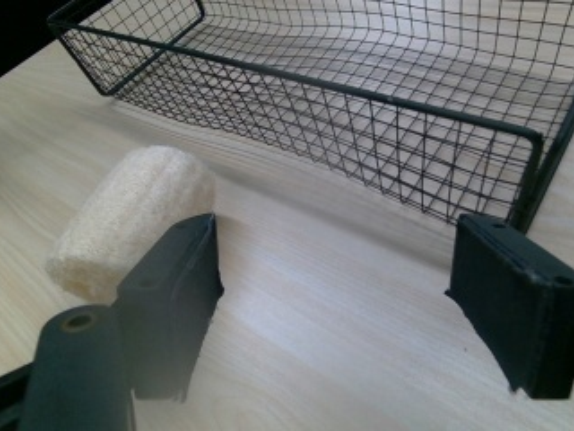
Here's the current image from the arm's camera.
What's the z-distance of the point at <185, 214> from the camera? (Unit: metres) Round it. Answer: Roughly 0.20m.
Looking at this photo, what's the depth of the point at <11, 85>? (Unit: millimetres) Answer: It's roughly 465mm from the lens.
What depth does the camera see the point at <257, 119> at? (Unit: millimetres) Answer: Its depth is about 299mm.
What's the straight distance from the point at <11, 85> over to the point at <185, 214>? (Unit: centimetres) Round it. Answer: Looks like 40cm.
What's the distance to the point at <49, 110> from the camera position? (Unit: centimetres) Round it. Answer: It's roughly 40cm from the lens.
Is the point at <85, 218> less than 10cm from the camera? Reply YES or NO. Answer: NO
